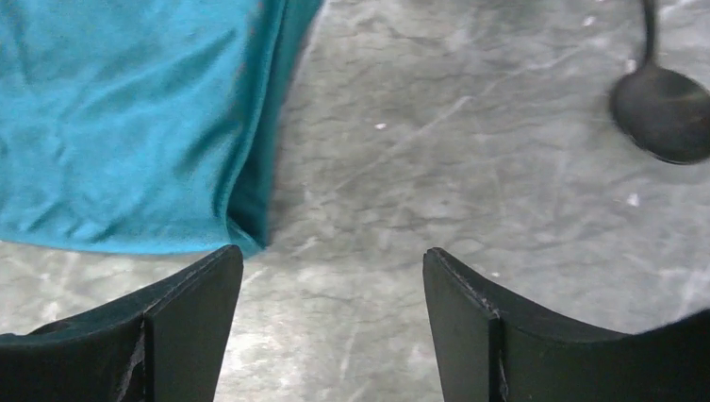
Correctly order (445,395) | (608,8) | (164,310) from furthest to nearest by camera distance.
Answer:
1. (608,8)
2. (445,395)
3. (164,310)

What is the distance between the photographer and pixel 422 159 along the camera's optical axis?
21.0 centimetres

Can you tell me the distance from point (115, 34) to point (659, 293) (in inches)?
12.26

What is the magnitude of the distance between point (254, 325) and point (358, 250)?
0.067 m

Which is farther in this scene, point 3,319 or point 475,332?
point 3,319

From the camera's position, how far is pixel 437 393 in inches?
8.37

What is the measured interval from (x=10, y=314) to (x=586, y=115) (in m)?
0.320

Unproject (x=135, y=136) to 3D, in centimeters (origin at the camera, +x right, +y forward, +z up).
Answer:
(-11.4, 21.0, 3.4)

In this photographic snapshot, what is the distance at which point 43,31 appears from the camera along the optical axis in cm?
20.9

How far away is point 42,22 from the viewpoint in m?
0.209

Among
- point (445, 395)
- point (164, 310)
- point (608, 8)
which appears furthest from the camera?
point (608, 8)

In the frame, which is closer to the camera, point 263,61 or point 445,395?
point 445,395

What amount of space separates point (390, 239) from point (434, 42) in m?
0.102

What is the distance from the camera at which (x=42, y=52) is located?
0.209m

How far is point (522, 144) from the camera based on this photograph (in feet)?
0.686

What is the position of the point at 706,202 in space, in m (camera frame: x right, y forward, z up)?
(0.179, 0.209, -0.001)

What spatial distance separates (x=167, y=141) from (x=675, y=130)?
247 mm

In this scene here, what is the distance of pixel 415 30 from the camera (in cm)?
20.8

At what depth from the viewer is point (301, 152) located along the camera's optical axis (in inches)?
8.27

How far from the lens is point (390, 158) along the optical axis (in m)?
0.210

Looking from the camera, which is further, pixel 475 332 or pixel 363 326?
pixel 363 326

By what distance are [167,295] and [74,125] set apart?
0.165 m

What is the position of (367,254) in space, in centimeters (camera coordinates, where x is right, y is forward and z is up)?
(0.6, 21.1, -2.7)
